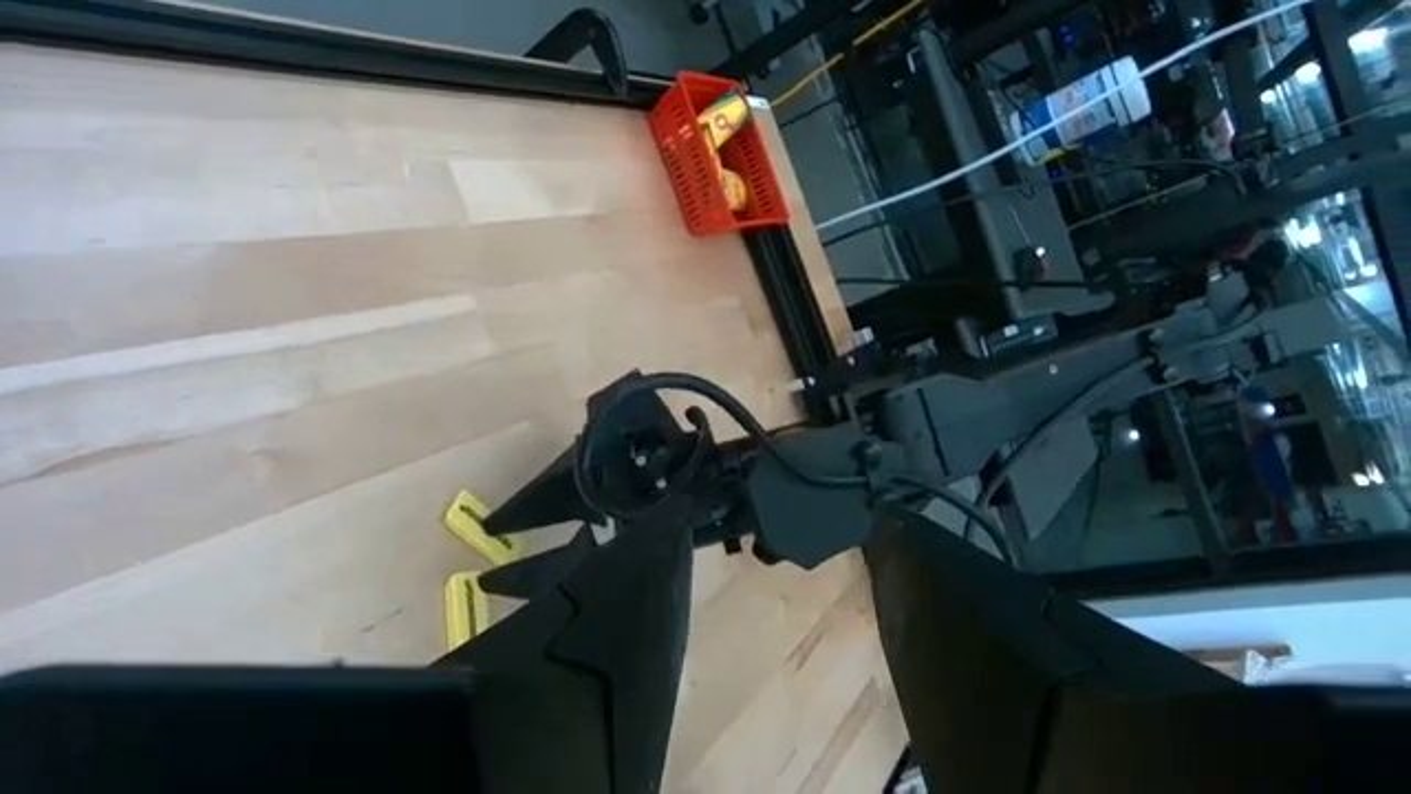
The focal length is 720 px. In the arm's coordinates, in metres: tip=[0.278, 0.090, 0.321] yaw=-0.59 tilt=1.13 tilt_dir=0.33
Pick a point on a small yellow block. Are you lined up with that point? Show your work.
Small yellow block: at (468, 510)
Where the gripper would land if it went straight down: (111, 667)
Error right in the image ≈ 0.150 m
Error up in the image ≈ 0.104 m
Image right, in the arm's axes = (cos(yaw), sin(yaw)) = (cos(-0.59), sin(-0.59)) = (0.831, -0.556)
Image up, in the arm's axes = (-sin(yaw), cos(yaw)) = (0.556, 0.831)
Move = error right · image right + error up · image up = 0.150 · (0.831, -0.556) + 0.104 · (0.556, 0.831) = (0.182, 0.003) m
New position = tip + move = (0.278, 0.090) + (0.182, 0.003) = (0.460, 0.093) m
Distance to move = √(0.182² + 0.003²) = 0.182 m
Lined up (within 0.02 m)? 0.182 ≥ 0.02, so no
